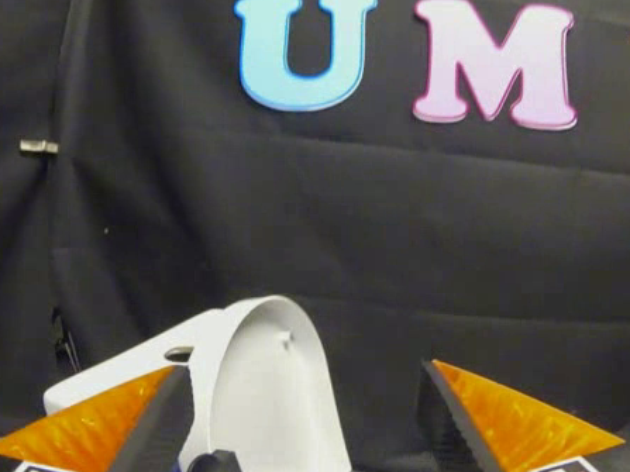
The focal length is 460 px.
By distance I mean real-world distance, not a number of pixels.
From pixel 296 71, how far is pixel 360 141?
22.0cm

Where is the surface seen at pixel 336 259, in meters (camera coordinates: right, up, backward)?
(0.042, -0.055, -0.918)

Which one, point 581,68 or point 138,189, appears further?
point 138,189

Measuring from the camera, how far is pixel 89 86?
1014 mm

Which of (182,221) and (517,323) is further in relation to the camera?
(182,221)

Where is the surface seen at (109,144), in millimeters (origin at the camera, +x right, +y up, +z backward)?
(-497, 243, -1014)

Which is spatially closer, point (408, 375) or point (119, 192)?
point (408, 375)

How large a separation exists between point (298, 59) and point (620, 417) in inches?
47.29

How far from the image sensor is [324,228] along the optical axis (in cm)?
91.8

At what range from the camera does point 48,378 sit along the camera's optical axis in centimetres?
104.8

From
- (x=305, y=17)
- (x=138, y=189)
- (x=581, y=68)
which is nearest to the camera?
(x=581, y=68)

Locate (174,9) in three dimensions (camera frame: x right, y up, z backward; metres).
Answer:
(-0.345, 0.622, -0.955)

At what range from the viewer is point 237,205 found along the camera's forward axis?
944mm

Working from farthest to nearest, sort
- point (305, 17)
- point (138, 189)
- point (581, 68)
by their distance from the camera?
point (138, 189)
point (305, 17)
point (581, 68)

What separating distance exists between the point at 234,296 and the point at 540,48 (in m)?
0.881

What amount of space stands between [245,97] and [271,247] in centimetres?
36.7

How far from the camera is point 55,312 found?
1.076m

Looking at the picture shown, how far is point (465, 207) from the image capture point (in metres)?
0.857

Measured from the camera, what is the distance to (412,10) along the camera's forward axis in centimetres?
84.6

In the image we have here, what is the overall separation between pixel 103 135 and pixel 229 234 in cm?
43.5

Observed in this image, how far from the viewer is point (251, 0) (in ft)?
3.001

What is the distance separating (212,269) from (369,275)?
0.338 m

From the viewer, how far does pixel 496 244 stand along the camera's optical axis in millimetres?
850
